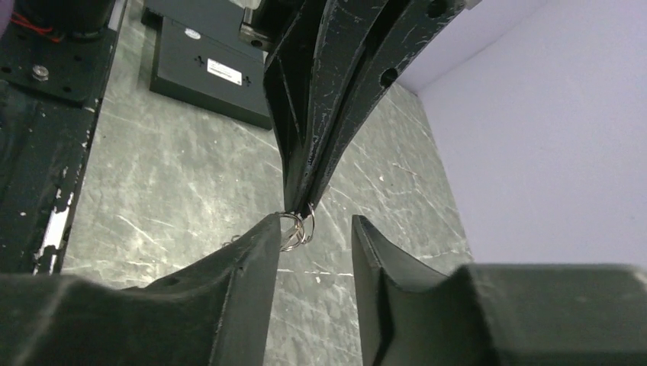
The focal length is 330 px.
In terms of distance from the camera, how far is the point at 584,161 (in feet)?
1.995

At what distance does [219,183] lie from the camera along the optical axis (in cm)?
37.4

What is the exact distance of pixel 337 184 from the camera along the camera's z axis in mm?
513

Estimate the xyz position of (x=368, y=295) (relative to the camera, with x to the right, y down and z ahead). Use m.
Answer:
(0.011, 0.032, 0.093)

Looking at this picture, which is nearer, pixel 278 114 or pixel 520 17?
pixel 278 114

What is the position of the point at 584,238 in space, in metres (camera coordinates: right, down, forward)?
(0.453, 0.101, 0.582)

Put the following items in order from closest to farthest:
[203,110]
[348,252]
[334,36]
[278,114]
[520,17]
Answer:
[334,36] < [278,114] < [203,110] < [348,252] < [520,17]

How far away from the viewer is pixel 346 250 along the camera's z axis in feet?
1.520

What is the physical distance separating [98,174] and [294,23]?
250 mm

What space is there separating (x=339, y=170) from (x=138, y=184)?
0.974 feet

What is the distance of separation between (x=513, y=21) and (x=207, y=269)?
91.2 cm

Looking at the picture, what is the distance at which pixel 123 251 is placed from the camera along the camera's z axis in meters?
0.281

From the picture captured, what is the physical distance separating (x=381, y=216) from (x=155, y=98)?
37.3 centimetres

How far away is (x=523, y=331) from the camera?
0.098ft

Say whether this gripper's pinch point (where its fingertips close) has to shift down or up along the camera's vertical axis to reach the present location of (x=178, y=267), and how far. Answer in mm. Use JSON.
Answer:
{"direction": "down", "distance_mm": 61}

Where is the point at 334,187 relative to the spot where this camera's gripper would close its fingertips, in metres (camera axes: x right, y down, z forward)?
(0.013, -0.009, 0.357)

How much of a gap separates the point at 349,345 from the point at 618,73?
671mm

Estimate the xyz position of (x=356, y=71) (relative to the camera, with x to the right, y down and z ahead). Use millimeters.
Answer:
(12, -47, 141)

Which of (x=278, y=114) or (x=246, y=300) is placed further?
(x=278, y=114)

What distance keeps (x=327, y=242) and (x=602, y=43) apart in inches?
25.82

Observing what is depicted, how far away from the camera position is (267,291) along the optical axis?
0.118m

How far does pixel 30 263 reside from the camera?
0.238 metres

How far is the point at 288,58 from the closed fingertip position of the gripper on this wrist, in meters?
0.082

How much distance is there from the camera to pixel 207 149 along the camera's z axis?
1.256 ft

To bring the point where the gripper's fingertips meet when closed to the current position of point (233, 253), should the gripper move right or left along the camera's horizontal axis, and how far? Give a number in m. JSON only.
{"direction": "left", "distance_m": 0.023}

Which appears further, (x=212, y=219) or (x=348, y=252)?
(x=348, y=252)

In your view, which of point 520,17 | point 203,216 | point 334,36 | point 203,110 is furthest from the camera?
point 520,17
